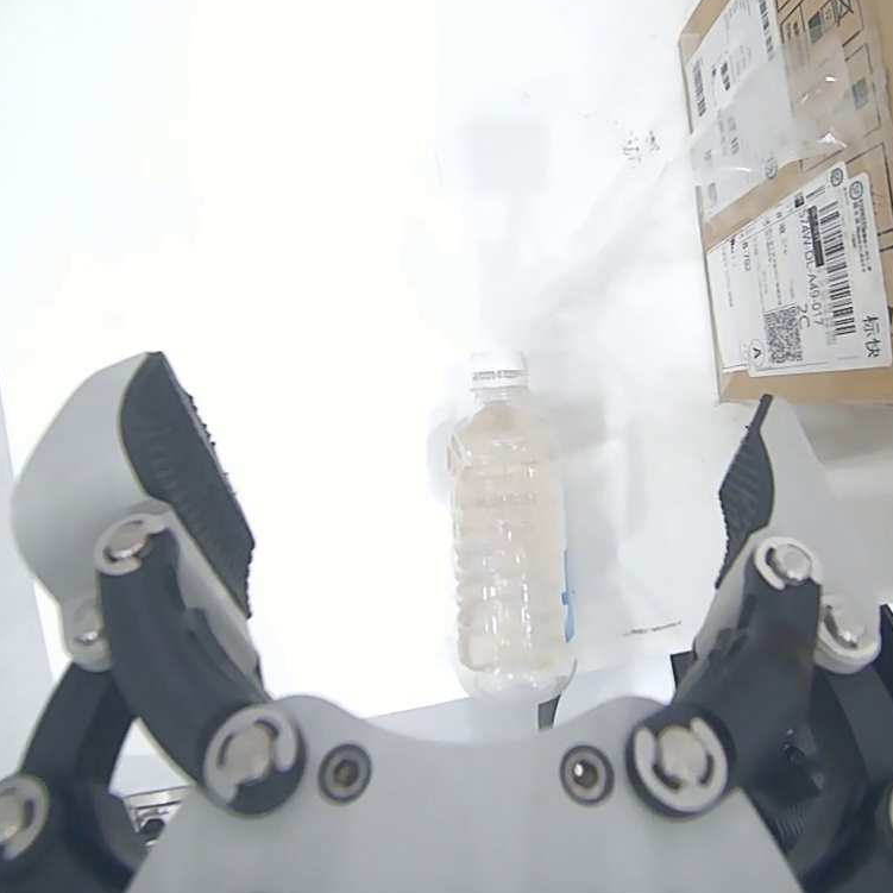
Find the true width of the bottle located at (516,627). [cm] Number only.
6
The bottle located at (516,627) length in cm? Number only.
17
